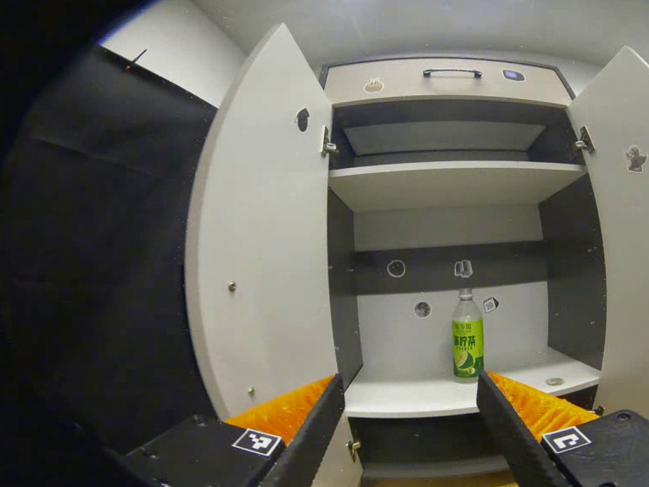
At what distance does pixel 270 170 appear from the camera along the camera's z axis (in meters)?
0.26

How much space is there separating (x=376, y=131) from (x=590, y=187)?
44.9 cm

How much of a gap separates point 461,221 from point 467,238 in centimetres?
4.8

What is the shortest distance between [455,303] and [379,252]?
217 millimetres

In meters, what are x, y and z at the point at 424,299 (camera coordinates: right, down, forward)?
(0.218, 0.144, 0.558)

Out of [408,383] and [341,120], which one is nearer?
[408,383]

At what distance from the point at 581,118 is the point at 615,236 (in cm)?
24.8

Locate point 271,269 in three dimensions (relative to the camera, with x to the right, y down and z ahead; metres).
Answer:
(-0.052, 0.027, 0.255)

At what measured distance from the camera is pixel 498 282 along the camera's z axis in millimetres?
516

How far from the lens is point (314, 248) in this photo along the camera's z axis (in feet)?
1.17

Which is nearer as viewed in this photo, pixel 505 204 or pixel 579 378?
pixel 579 378

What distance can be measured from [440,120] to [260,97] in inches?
15.53

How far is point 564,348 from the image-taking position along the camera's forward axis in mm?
361

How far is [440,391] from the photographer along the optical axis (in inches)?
14.14

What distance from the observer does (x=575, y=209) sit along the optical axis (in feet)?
1.10

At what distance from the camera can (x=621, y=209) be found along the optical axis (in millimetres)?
202

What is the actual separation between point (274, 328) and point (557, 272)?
1.862 feet

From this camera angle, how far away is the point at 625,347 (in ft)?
0.56

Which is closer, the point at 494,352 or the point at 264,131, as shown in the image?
the point at 264,131

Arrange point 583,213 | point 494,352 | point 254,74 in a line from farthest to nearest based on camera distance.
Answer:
point 494,352, point 583,213, point 254,74

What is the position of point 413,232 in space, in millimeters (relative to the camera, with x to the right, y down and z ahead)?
(199, -30, 585)

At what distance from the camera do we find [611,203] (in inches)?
8.86

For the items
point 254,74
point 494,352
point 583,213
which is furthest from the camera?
point 494,352
